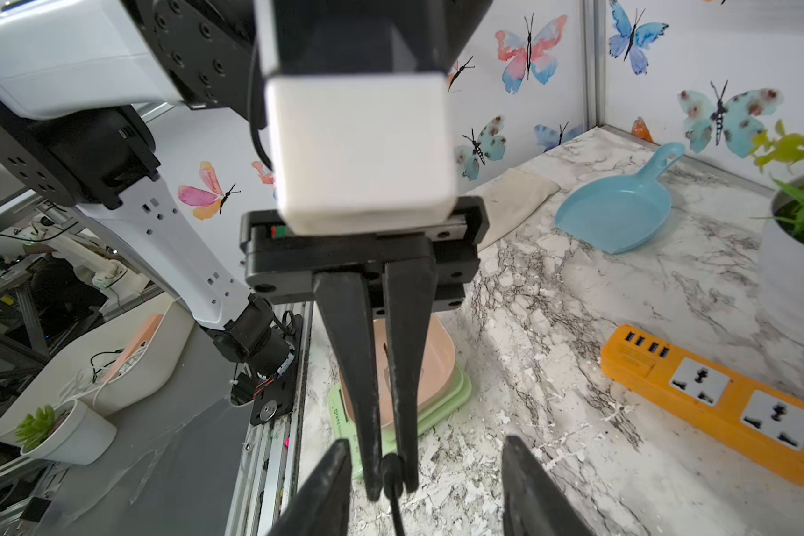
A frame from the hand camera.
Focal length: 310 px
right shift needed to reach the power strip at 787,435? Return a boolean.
true
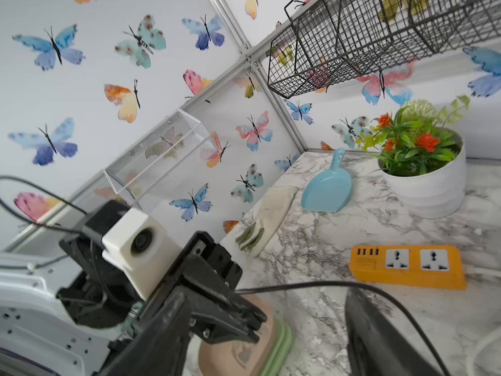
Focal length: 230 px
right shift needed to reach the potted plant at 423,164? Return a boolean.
true
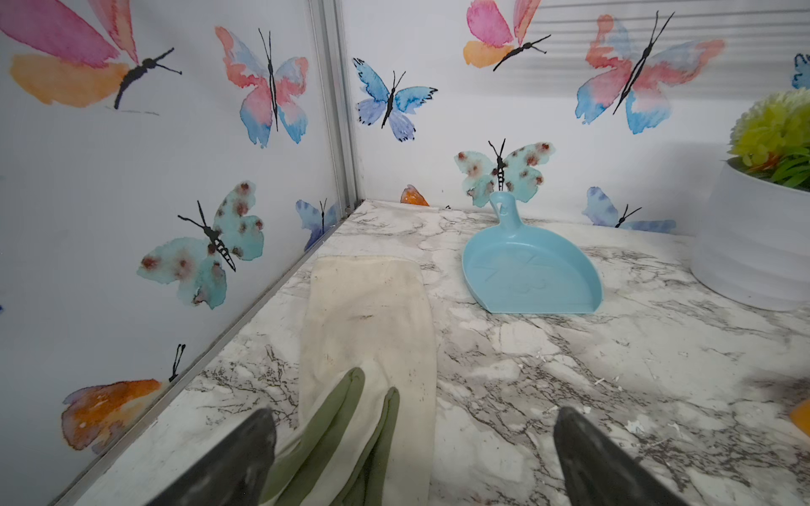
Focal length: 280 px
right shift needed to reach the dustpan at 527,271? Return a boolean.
true
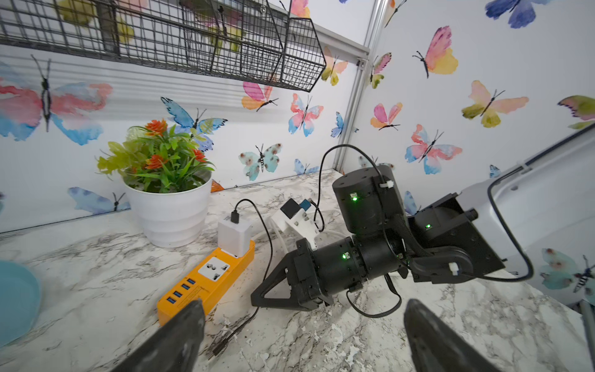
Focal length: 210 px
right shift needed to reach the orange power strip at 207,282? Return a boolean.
false
